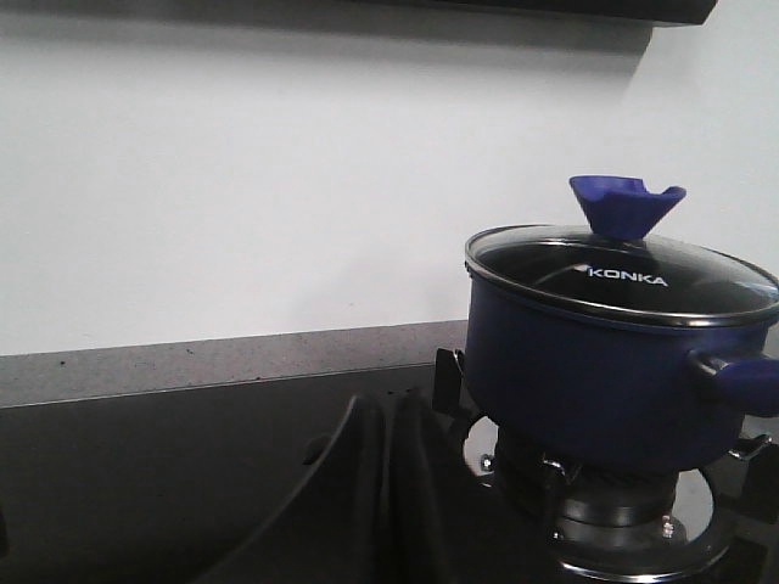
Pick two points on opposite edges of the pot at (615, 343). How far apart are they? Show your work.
Physical size ≈ 16.4 cm
Edges: (621, 178), (621, 469)
Size in pixels = 469 − 178 = 291 px
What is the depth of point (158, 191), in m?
0.506
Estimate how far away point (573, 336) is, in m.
0.282
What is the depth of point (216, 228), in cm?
53.1
